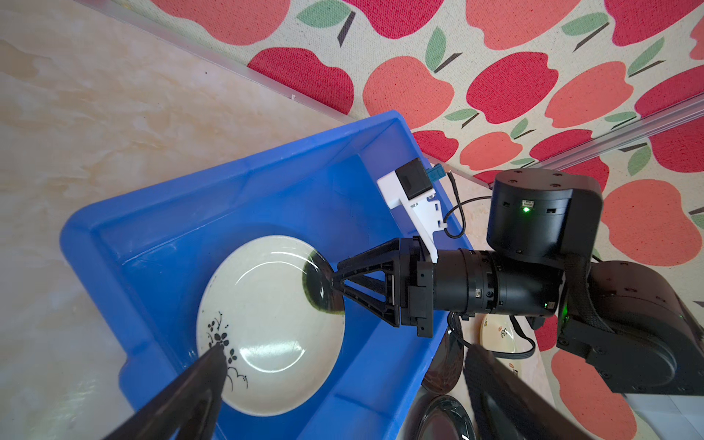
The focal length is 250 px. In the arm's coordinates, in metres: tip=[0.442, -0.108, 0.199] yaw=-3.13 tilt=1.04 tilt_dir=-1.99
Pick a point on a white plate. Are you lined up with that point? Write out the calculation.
White plate: pixel (277, 329)
Where the gripper would land if it went straight down: (233, 347)
Gap right in the image ≈ 0.040 m
Gap up in the image ≈ 0.016 m
Image right, in the arm's axes = (cos(yaw), sin(yaw)) = (cos(-3.13), sin(-3.13)) = (-1.000, -0.012)
Image up, in the arm's axes = (-sin(yaw), cos(yaw)) = (0.012, -1.000)
Move = gap right × image right + gap up × image up = 0.040 × (-1.000, -0.012) + 0.016 × (0.012, -1.000) = (-0.040, -0.016) m
Goal = tip + move = (0.442, -0.108) + (-0.040, -0.016) = (0.402, -0.124) m
Length of the move = √((-0.040)² + (-0.016)²) = 0.043 m
Lined up (within 0.02 m)? 0.043 ≥ 0.02, so no
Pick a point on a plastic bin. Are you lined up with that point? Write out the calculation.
Plastic bin: pixel (138, 225)
Where the gripper would land if it went straight down: (233, 347)
Gap right in the image ≈ -0.085 m
Gap up in the image ≈ 0.070 m
Image right, in the arm's axes = (cos(yaw), sin(yaw)) = (cos(-3.13), sin(-3.13)) = (-1.000, -0.012)
Image up, in the arm's axes = (-sin(yaw), cos(yaw)) = (0.012, -1.000)
Move = gap right × image right + gap up × image up = -0.085 × (-1.000, -0.012) + 0.070 × (0.012, -1.000) = (0.086, -0.069) m
Goal = tip + move = (0.442, -0.108) + (0.086, -0.069) = (0.528, -0.177) m
Length of the move = √(0.086² + (-0.069)²) = 0.110 m
Lined up (within 0.02 m)? 0.110 ≥ 0.02, so no
